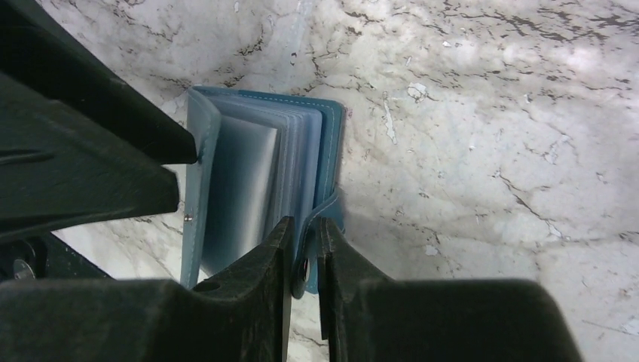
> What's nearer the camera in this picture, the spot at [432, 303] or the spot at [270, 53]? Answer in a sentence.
The spot at [432, 303] is closest.
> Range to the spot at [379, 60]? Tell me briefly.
Somewhere near 14.3 cm.
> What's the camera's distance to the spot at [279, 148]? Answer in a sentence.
I'd say 14.4 cm.
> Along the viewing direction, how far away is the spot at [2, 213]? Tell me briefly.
9.2 cm from the camera.
